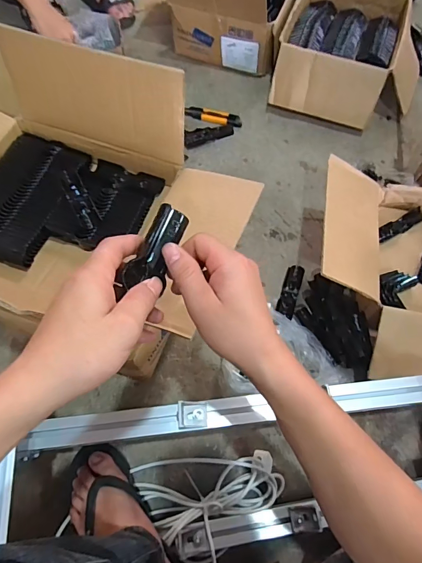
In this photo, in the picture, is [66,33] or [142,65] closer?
[142,65]

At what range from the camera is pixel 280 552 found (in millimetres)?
609

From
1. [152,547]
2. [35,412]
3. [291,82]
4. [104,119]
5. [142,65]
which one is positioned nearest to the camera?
[35,412]

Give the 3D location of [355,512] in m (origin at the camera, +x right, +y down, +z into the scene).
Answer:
(0.116, 0.186, 0.297)

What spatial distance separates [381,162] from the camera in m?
0.986

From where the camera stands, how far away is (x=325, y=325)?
29.04 inches

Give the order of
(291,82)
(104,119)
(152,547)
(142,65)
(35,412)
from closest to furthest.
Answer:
(35,412) → (152,547) → (142,65) → (104,119) → (291,82)

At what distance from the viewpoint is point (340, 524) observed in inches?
12.12

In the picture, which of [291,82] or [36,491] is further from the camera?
[291,82]

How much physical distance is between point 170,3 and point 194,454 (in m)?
1.075

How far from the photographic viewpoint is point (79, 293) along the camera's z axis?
0.864 ft

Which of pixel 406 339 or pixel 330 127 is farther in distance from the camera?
pixel 330 127

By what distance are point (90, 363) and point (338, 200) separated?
0.567 m

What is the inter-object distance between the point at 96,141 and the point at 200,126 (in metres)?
0.408

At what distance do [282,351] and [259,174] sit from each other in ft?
2.407

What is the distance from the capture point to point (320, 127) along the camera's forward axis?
103.7 cm

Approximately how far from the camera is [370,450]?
12.23 inches

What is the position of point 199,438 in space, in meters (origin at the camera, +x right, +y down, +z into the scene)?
(-0.019, 0.285, 0.688)

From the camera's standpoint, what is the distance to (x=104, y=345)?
0.847 ft

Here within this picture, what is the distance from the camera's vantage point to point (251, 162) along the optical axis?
0.981 metres

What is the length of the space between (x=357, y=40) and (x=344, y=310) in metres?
0.794

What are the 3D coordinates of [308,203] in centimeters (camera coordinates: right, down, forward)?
(23.5, -18.5, 91.9)

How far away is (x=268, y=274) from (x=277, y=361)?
0.547 meters
